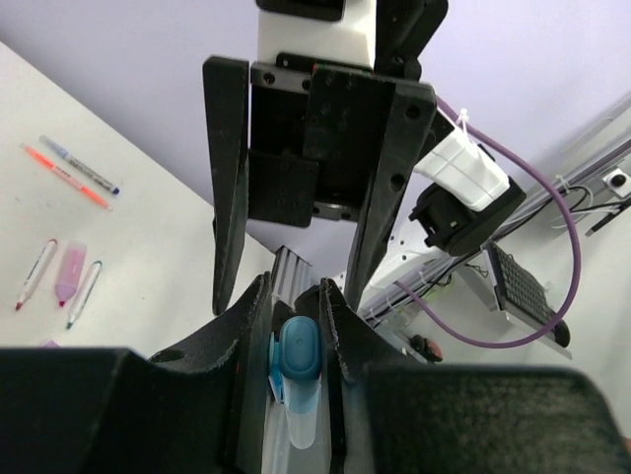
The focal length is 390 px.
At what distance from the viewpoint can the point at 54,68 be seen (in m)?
0.744

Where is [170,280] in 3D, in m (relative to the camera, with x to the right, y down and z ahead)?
(-0.230, 0.066, 0.616)

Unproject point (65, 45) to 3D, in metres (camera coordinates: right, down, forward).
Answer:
(-0.470, -0.366, 0.722)

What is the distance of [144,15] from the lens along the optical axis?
0.689 m

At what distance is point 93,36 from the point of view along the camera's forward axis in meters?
0.711

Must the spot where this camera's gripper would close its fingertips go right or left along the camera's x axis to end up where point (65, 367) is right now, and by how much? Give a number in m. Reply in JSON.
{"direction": "left", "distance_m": 0.017}

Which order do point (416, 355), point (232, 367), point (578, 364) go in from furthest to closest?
point (578, 364) > point (416, 355) > point (232, 367)

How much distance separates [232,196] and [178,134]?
686 millimetres

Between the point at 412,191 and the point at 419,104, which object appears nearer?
the point at 419,104

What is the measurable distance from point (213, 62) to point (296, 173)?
73 mm

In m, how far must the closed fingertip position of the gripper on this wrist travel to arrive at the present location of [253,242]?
0.723

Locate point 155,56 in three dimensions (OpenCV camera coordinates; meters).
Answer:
(-0.301, -0.346, 0.724)

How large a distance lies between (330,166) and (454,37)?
62.9cm

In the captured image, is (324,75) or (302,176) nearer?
(324,75)

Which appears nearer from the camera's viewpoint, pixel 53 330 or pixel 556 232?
pixel 53 330

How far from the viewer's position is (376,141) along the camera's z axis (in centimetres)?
20.5

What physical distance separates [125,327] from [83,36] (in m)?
0.565

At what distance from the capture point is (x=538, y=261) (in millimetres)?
1019

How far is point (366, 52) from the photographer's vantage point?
0.194 m

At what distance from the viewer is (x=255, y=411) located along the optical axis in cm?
10.9

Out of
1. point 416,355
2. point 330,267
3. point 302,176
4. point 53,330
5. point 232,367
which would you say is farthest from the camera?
point 416,355

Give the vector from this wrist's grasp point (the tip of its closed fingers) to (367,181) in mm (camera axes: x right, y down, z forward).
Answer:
(37, -51, 74)

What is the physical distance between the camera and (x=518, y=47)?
27.63 inches

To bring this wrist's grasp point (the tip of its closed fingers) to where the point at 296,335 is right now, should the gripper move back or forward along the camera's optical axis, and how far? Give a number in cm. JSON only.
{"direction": "back", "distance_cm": 2.0}

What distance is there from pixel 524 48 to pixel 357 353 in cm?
81.9

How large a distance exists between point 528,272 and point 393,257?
674 millimetres

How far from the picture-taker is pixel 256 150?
0.220 meters
